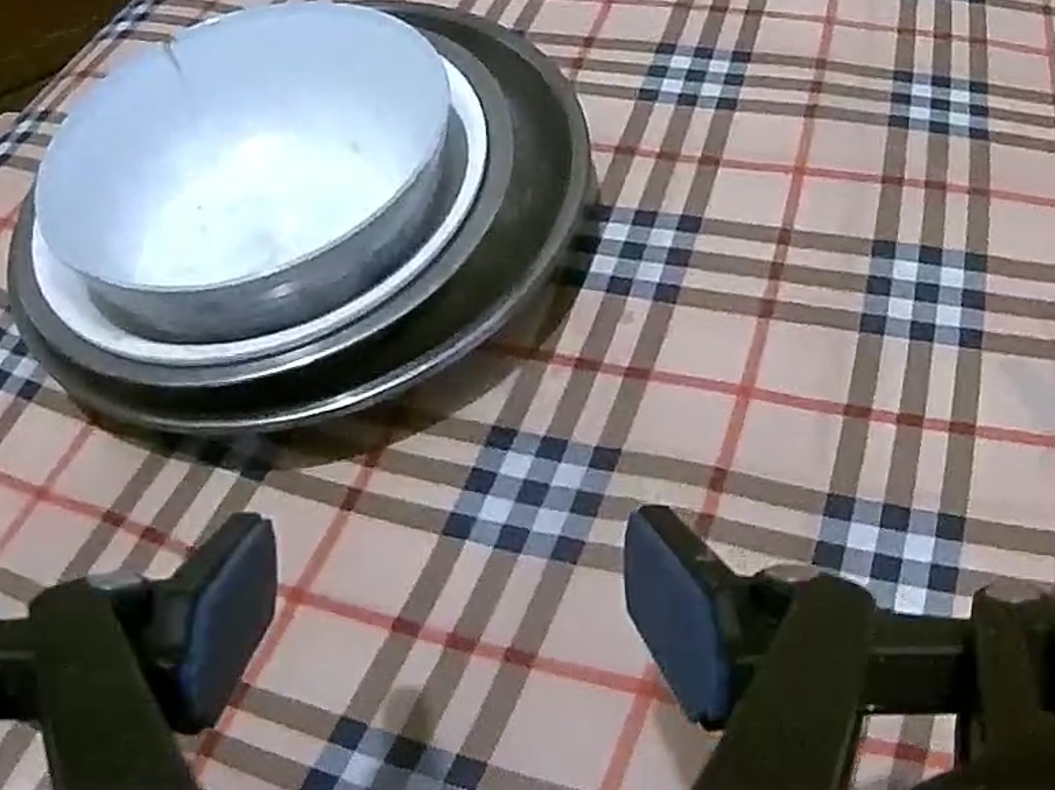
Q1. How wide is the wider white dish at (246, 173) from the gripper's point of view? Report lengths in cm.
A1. It measures about 12.5 cm.

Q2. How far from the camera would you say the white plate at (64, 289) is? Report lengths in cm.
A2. Maybe 30.6 cm.

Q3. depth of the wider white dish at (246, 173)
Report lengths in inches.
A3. Roughly 12.7 in from the viewpoint.

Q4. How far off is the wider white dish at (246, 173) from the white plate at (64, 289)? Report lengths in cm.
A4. That's roughly 6.9 cm.

